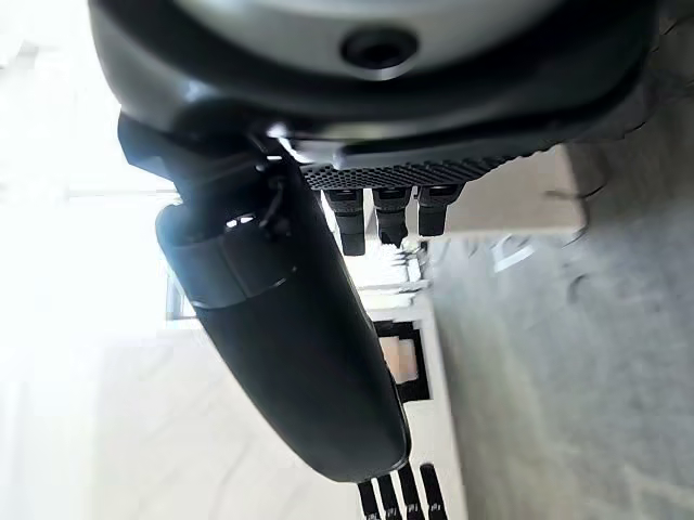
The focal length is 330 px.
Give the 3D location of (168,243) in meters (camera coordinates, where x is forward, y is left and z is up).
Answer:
(0.058, 0.032, 0.005)

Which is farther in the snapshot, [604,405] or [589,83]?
[604,405]

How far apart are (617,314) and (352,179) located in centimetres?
111.6

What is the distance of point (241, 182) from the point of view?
5.6cm

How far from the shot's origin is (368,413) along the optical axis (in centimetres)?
7.2

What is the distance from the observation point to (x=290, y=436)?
0.07 metres

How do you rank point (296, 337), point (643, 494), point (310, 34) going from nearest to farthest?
point (310, 34) < point (296, 337) < point (643, 494)

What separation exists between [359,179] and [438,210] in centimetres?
8.7

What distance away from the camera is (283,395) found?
0.07 meters

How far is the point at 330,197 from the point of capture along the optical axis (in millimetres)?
135

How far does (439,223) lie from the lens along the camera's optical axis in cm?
17.6

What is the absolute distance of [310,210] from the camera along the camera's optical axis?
0.06 m

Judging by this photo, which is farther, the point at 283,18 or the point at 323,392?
the point at 323,392

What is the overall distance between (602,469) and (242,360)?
51.72 inches

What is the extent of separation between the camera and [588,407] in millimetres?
1010

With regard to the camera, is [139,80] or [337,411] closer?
[139,80]

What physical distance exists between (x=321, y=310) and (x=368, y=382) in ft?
0.07

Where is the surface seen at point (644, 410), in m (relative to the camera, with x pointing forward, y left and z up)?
(0.835, -0.764, -0.358)

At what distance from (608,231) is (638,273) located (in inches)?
5.55

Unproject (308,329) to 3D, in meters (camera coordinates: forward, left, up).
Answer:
(0.064, 0.008, -0.012)

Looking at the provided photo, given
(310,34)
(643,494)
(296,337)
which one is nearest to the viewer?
(310,34)

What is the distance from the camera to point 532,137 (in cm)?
5.2
